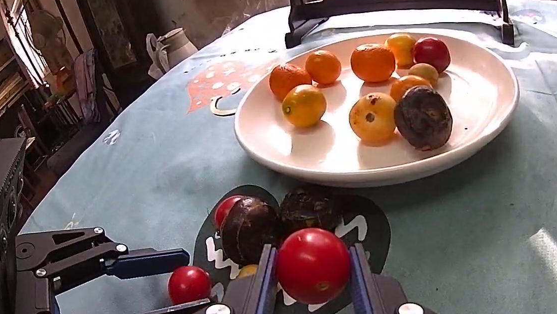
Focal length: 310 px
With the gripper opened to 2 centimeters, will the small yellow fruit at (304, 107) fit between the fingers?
no
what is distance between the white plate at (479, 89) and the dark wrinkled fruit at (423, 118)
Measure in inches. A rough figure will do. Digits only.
4
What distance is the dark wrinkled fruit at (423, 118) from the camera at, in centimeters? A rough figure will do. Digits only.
19
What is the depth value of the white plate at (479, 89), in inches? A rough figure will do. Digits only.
10
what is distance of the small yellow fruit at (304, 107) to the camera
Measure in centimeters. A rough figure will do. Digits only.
26
